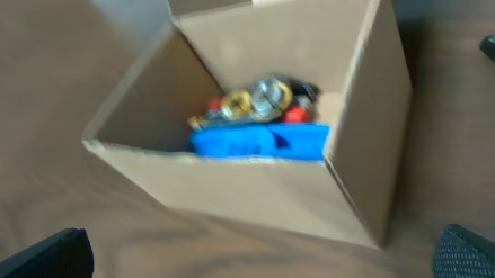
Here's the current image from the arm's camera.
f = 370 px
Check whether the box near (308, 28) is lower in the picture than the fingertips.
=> no
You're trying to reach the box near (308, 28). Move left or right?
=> right
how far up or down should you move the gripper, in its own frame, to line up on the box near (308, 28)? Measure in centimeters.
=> up by 2.1 cm
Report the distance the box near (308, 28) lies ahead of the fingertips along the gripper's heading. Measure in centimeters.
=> 20.3 cm
